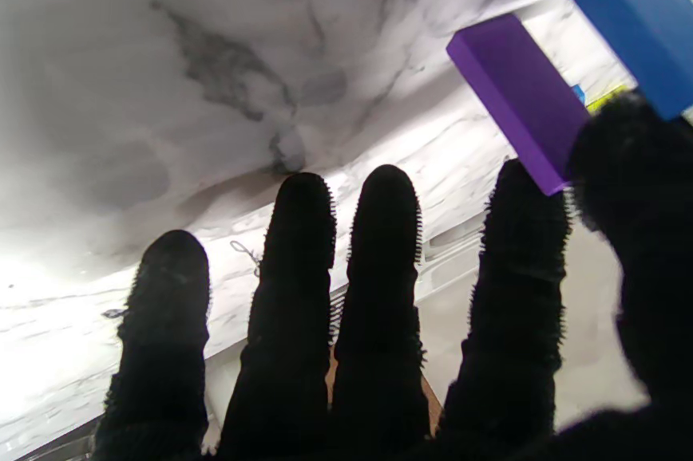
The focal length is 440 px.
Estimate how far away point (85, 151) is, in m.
0.074
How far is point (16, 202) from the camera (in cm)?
7.6
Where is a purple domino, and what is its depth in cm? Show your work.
Location: (518, 97)
Edge pixels: (494, 121), (560, 75)
Apparent span = sqrt((560 - 494)**2 + (121 - 75)**2) = 80 px
True span ~ 1.9 cm
Distance from the camera = focal length * true span / apparent span = 440 * 1.9 / 80 = 10.4 cm
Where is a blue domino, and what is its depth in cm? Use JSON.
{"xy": [629, 1], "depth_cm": 7.0}
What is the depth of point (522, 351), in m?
0.098
